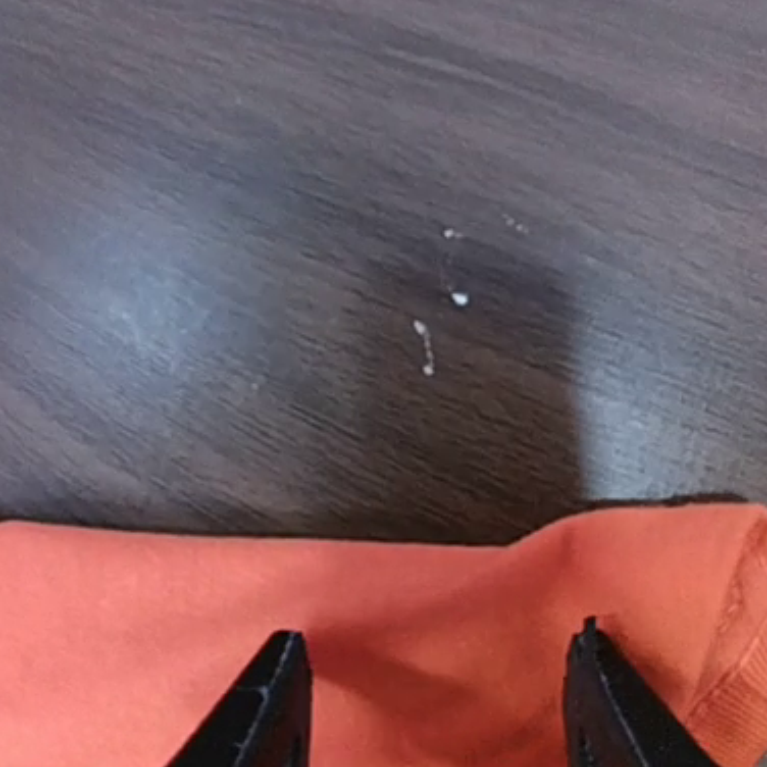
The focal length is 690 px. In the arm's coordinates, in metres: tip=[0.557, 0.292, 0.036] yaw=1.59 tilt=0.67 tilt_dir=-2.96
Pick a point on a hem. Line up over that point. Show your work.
Hem: pixel (723, 629)
Spot straight below the gripper: (438, 665)
Gap right in the image ≈ 0.041 m
Gap up in the image ≈ 0.005 m
Image right, in the arm's axes = (cos(yaw), sin(yaw)) = (cos(1.59), sin(1.59)) = (-0.019, 1.000)
Image up, in the arm's axes = (-sin(yaw), cos(yaw)) = (-1.000, -0.019)
Move = gap right × image right + gap up × image up = 0.041 × (-0.019, 1.000) + 0.005 × (-1.000, -0.019) = (-0.006, 0.041) m
Target = tip + move = (0.557, 0.292) + (-0.006, 0.041) = (0.551, 0.333) m
Length of the move = √((-0.006)² + 0.041²) = 0.041 m
Lined up already (within 0.02 m)? 0.041 ≥ 0.02, so no
